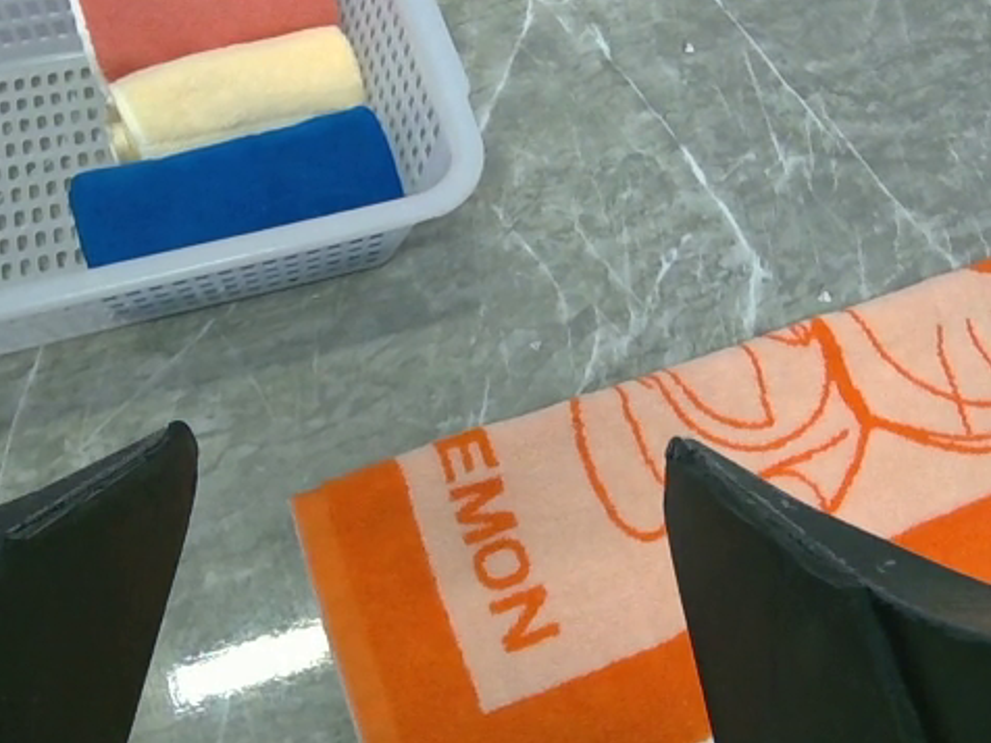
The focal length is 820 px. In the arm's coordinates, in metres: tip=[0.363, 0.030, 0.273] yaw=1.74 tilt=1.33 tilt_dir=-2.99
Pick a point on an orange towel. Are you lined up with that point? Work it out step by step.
Orange towel: pixel (150, 19)
Spot straight below the gripper: (409, 631)
Offset right in the image ≈ -0.150 m
Offset up in the image ≈ 0.299 m
Image right, in the arm's axes = (cos(yaw), sin(yaw)) = (cos(1.74), sin(1.74)) = (-0.168, 0.986)
Image up, in the arm's axes = (-sin(yaw), cos(yaw)) = (-0.986, -0.168)
Move = offset right × image right + offset up × image up = -0.150 × (-0.168, 0.986) + 0.299 × (-0.986, -0.168) = (-0.270, -0.198) m
New position = tip + move = (0.363, 0.030) + (-0.270, -0.198) = (0.093, -0.168) m
Distance to move = √((-0.270)² + (-0.198)²) = 0.335 m
Lined up (within 0.02 m)? 0.335 ≥ 0.02, so no
